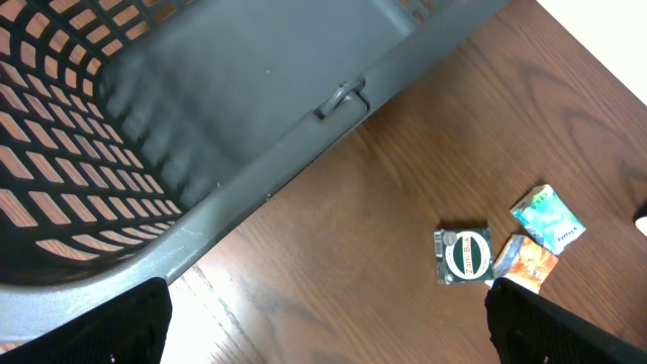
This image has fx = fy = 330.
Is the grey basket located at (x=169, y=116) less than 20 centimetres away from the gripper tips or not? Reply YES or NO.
NO
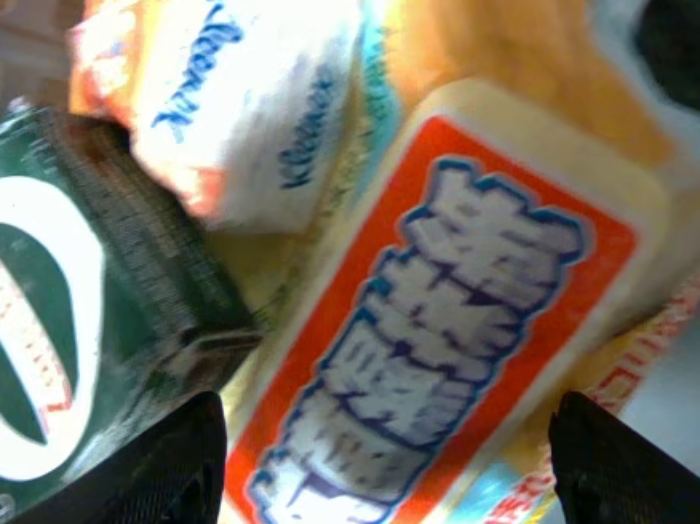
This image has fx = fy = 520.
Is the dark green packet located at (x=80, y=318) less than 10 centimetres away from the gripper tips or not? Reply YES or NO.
YES
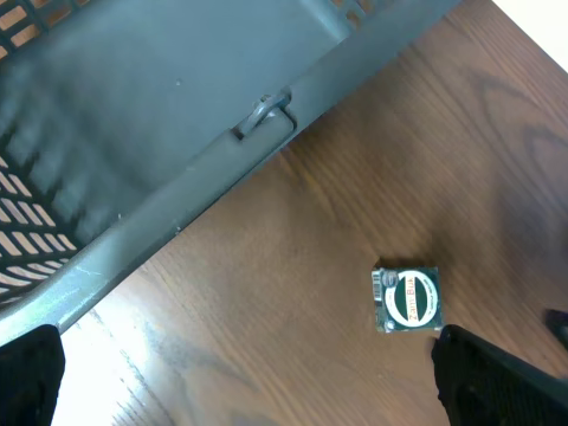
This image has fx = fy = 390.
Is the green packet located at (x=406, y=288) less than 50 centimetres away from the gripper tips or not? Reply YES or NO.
YES
